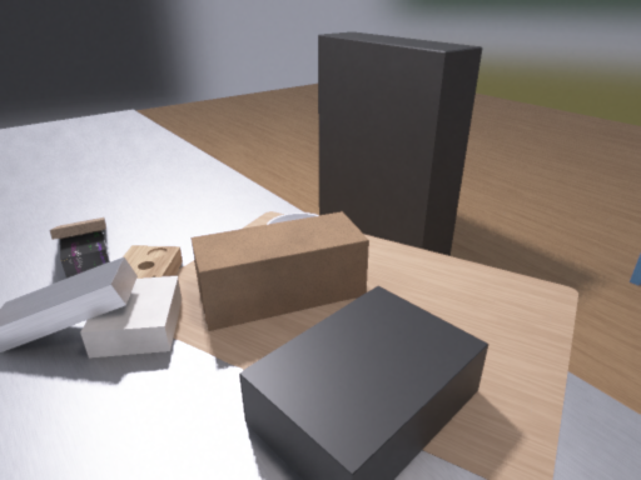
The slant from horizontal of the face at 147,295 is 0 deg.
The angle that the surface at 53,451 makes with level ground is 0 deg.
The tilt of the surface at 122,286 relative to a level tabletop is 71 deg.
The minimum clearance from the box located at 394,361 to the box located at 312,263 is 2.7 in.
